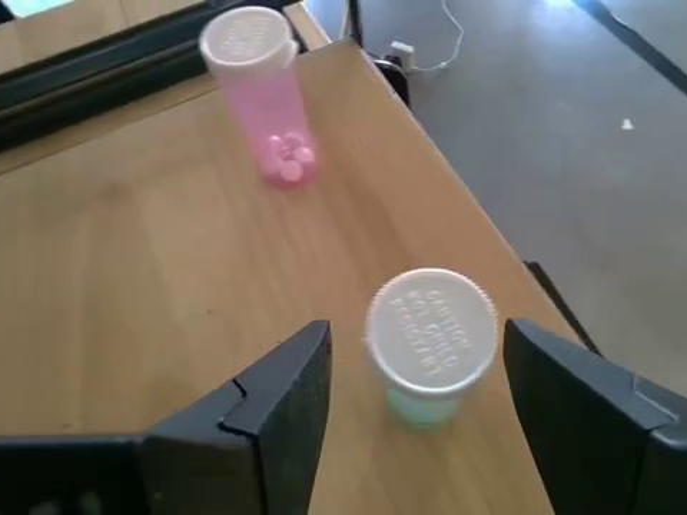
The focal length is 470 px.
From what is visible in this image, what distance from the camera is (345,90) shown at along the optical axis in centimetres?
21.5

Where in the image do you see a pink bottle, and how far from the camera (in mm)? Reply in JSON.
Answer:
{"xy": [256, 89], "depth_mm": 141}

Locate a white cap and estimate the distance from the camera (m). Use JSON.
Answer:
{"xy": [432, 329], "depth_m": 0.089}

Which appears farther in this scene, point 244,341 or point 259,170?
point 259,170

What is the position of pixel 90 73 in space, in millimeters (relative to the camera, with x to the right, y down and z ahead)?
(-229, -168, 440)

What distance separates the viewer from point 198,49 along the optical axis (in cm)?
44.0

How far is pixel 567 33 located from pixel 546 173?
2.216 feet

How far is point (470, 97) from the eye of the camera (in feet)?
5.055

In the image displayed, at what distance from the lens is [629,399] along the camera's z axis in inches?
2.49

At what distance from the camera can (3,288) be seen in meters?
0.183

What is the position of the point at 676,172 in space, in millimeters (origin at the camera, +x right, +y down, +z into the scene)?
(1001, -257, 1308)

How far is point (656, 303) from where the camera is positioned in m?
1.126

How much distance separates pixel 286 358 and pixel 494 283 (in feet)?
0.337

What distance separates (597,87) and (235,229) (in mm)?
1695

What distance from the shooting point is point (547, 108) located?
1.482m

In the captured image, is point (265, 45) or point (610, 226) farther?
point (610, 226)

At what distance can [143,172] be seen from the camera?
205 mm

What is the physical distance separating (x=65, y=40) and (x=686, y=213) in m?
1.470
